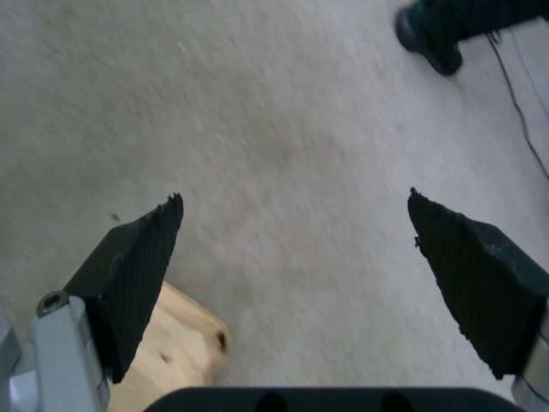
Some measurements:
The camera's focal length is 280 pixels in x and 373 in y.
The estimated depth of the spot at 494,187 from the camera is 82.1 cm.
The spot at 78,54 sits 32.4 cm from the camera.
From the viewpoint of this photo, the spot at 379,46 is 68.1 cm away.
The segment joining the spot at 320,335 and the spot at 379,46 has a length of 55.5 cm.
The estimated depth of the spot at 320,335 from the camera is 39.5 cm.
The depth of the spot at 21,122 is 28.1 cm.
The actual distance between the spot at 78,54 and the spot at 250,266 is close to 28.1 cm.
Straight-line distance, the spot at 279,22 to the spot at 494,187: 74.6 cm.
